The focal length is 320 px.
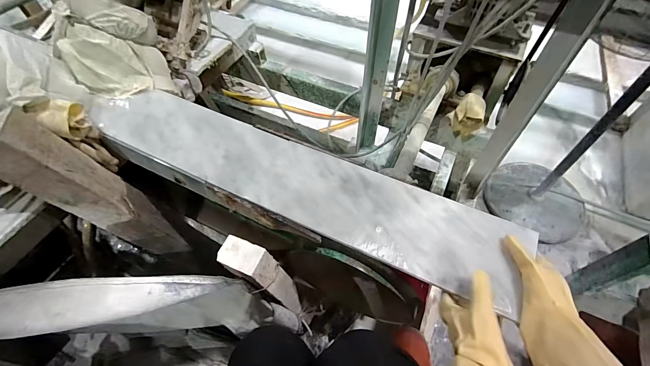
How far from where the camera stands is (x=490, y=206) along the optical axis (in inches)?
55.62

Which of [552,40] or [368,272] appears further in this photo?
[552,40]

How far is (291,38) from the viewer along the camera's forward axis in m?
2.060

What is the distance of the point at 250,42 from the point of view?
1.194 meters

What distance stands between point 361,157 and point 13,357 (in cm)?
124.0

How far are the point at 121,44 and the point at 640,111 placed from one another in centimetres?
221.4

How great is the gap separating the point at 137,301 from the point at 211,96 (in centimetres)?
116.2

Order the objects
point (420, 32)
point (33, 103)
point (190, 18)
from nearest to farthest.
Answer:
point (33, 103) → point (190, 18) → point (420, 32)

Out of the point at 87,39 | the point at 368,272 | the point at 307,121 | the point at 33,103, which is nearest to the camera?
the point at 368,272

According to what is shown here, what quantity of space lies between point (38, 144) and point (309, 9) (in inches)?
86.17

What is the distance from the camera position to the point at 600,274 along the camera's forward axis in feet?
2.109

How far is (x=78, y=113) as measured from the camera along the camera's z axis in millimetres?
599

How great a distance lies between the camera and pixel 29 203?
24.80 inches

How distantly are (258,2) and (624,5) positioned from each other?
2.200 m

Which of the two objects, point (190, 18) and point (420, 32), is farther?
point (420, 32)

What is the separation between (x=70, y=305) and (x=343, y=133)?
1.268 metres

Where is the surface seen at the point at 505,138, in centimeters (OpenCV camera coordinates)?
(46.1, -11.3, 81.2)

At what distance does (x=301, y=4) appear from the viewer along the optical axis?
2.347 metres

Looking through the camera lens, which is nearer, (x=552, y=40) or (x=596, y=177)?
(x=552, y=40)

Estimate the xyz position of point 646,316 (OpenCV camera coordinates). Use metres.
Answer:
(0.652, 0.271, 0.644)

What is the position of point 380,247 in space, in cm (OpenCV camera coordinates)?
(8.5, 9.9, 48.6)

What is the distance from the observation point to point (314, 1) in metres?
2.314

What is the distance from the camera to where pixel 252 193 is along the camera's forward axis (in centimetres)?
56.0
